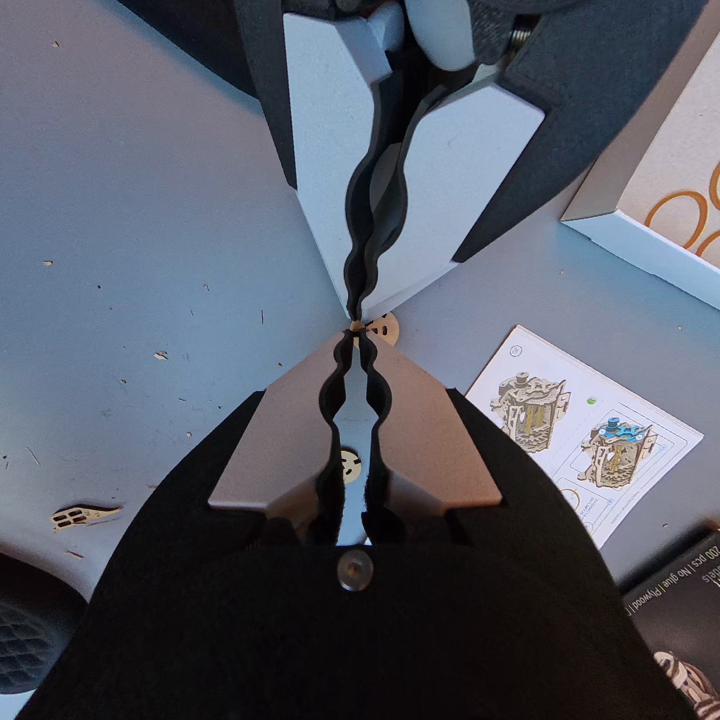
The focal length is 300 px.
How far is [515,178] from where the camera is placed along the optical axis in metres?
0.072

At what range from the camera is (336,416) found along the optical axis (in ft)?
0.583

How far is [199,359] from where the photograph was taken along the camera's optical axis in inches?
6.51

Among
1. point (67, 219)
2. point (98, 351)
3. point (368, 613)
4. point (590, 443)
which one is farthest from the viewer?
point (590, 443)

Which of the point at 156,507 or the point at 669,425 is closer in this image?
the point at 156,507

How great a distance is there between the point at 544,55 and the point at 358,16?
45 millimetres

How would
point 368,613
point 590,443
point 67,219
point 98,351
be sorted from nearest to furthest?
1. point 368,613
2. point 67,219
3. point 98,351
4. point 590,443

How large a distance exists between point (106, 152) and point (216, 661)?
186 millimetres

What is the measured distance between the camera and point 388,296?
11.7 cm

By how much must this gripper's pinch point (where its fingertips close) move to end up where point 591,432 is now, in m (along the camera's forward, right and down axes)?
(0.028, 0.140, 0.057)

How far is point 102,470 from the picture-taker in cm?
18.8

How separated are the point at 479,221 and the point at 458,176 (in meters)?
0.013

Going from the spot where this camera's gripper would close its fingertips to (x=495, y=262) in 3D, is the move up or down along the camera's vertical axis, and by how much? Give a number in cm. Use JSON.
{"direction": "up", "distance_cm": 3.5}

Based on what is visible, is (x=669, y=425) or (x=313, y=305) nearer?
(x=313, y=305)

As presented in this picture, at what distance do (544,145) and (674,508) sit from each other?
0.260 meters

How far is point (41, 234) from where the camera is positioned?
14.4 cm

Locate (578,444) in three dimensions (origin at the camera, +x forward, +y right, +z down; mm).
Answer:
(184, 133, 51)

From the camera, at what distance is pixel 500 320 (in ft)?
0.524

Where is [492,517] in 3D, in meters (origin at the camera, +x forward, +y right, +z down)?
(0.062, 0.027, 0.032)

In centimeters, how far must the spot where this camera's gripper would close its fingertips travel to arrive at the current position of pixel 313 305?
2.7

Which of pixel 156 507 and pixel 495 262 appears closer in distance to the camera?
pixel 156 507

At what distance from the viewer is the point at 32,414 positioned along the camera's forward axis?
0.574 ft

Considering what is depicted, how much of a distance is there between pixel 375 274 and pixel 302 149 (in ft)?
0.147

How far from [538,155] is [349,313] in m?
0.091

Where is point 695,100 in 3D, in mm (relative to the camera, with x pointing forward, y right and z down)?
(128, 142, -110)

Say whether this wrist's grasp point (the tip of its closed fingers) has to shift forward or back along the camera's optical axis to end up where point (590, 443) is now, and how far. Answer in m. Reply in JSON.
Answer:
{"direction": "forward", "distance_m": 0.030}

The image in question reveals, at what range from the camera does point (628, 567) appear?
216 mm
